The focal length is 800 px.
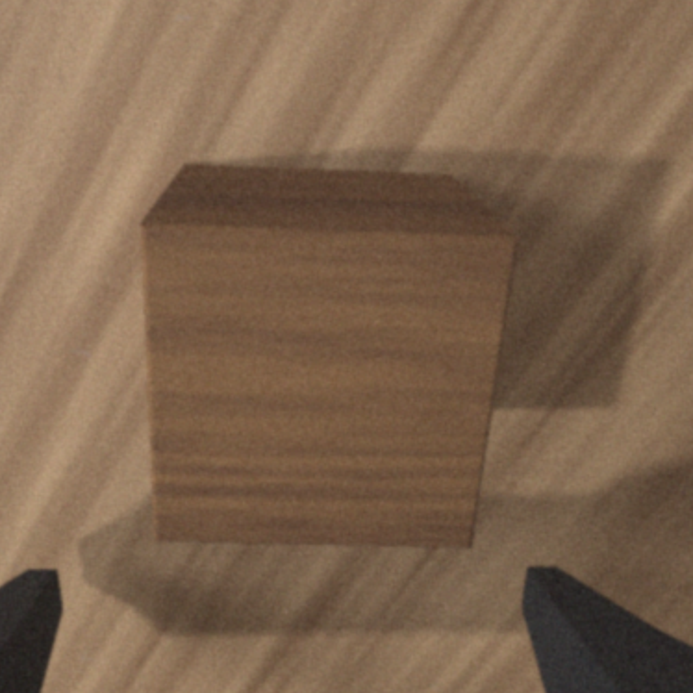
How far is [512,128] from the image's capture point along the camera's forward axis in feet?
0.458

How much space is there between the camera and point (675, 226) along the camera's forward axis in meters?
0.148

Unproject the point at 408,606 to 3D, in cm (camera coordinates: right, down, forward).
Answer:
(1.4, 5.8, 17.6)

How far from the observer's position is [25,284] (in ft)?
0.471

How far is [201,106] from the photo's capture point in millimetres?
135

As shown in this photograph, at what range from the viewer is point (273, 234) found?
0.317 feet

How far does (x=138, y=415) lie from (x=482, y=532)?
0.076 meters

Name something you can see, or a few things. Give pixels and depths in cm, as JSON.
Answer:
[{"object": "cube", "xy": [321, 354], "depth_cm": 10.3}]

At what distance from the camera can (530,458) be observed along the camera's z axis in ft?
0.539

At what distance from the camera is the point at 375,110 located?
0.137 m

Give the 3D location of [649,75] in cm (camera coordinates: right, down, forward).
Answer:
(5.0, -4.5, 13.8)

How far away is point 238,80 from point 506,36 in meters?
0.045

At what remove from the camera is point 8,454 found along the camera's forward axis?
0.512 ft

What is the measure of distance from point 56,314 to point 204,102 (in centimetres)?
4.7
